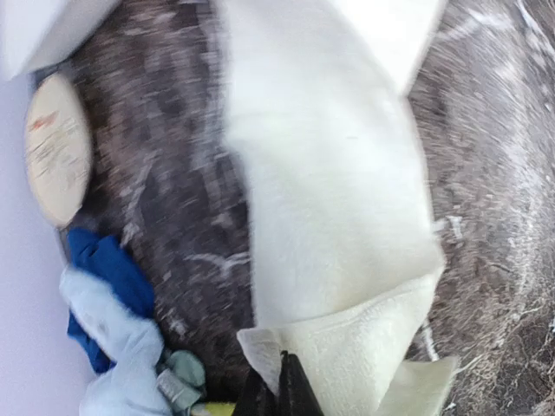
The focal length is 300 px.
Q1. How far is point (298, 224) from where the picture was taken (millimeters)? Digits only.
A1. 165

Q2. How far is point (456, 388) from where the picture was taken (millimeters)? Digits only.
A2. 192

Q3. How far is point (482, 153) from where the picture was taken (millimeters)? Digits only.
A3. 156

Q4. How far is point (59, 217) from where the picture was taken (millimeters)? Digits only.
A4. 336

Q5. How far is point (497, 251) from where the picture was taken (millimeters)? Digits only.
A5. 163

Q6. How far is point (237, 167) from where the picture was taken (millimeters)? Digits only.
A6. 232

